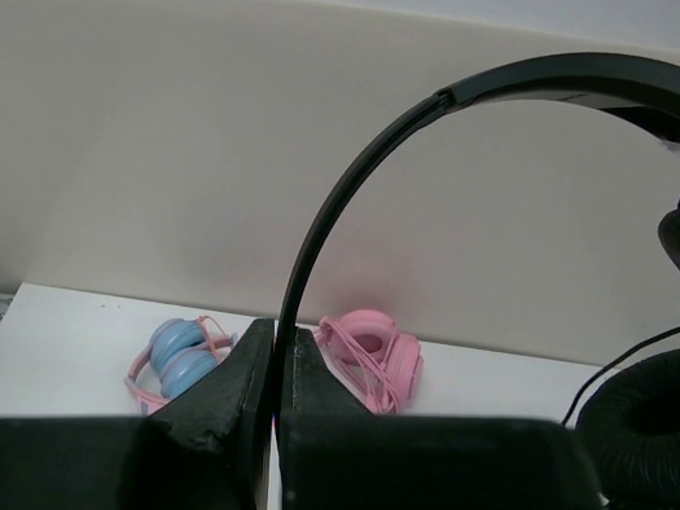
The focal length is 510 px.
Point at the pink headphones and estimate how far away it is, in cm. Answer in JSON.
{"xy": [376, 357], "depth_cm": 74.2}
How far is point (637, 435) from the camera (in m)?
0.155
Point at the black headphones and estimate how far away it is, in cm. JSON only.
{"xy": [646, 429], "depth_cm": 15.9}
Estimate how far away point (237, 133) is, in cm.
58.6
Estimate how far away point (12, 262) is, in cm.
77.2
